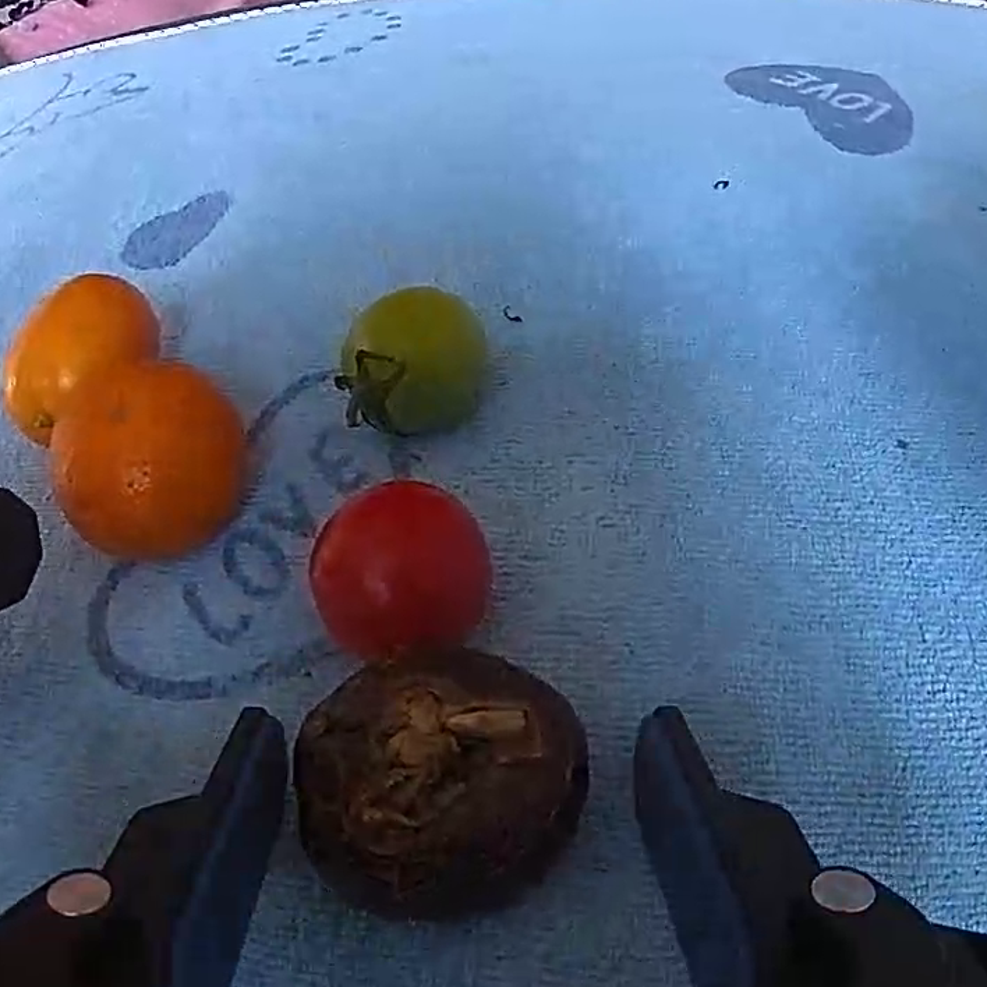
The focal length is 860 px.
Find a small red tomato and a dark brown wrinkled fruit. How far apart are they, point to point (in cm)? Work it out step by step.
Small red tomato: pixel (396, 566), depth ≈ 12.8 cm
Dark brown wrinkled fruit: pixel (444, 768), depth ≈ 10.4 cm
Offset in the image plane ≈ 2.5 cm
Depth offset = 12.8 - 10.4 = 2.4 cm
Distance = √(offset in the image plane² + depth offset²) = √(2.5² + 2.4²) = 3.5 cm
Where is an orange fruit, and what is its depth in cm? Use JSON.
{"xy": [95, 321], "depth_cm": 16.6}
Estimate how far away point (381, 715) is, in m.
0.11
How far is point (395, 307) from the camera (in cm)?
16.3
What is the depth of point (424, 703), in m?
0.11
